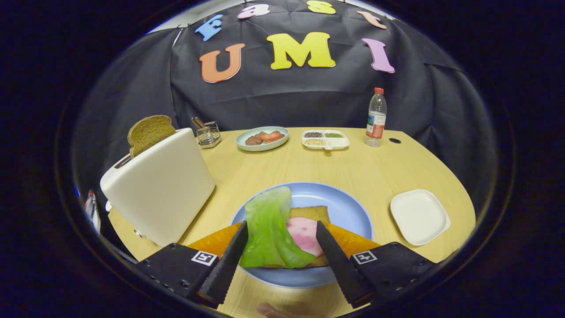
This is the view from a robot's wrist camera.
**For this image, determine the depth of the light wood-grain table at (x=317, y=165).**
About 37.0 cm.

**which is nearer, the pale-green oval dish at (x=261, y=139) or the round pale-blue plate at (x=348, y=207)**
The round pale-blue plate.

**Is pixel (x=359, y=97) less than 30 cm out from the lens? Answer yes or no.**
No.

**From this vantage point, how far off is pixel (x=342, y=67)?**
About 55.4 cm.

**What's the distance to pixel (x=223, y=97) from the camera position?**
About 70.7 cm.

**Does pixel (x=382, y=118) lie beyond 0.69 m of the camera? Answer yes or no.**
No.

